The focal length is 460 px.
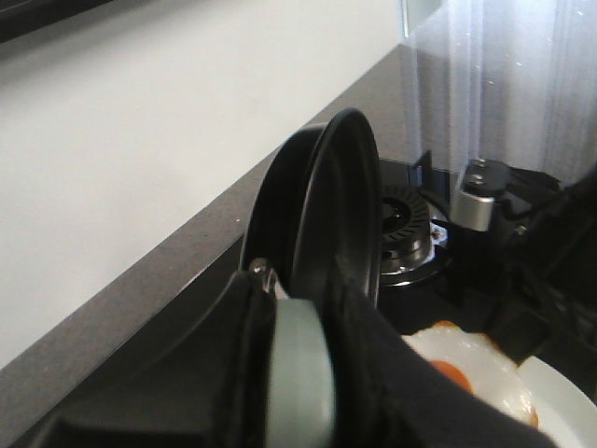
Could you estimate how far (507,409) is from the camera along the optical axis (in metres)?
0.308

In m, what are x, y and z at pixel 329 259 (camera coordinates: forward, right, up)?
(0.261, 0.017, -0.032)

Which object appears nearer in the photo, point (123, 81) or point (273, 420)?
point (273, 420)

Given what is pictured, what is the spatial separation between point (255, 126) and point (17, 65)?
0.345 metres

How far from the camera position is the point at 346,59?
34.87 inches

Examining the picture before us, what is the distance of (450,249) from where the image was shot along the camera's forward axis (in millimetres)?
501

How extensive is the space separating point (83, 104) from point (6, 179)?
0.361 ft

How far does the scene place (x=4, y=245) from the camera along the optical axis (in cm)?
46.5

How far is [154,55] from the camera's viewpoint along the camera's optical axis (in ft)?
1.826

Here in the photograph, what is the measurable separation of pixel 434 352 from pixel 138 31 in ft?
1.524

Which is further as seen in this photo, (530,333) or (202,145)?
(202,145)

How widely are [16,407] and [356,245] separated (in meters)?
0.415

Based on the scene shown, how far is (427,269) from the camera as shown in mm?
491

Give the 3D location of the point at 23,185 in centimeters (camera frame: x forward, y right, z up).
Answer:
(46.8, -28.0, 1.8)

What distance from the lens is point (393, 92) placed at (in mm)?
887

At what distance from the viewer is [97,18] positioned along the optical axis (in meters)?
0.493

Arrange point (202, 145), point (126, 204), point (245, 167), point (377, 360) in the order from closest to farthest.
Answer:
point (377, 360) < point (126, 204) < point (202, 145) < point (245, 167)

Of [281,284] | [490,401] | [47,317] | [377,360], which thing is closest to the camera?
[377,360]

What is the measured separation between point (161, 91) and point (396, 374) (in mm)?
561

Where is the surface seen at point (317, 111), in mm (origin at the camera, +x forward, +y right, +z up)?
(844, 34, 169)

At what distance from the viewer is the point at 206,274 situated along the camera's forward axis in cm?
57.8

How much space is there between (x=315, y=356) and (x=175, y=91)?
1.812ft

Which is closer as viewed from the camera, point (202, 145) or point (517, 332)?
point (517, 332)
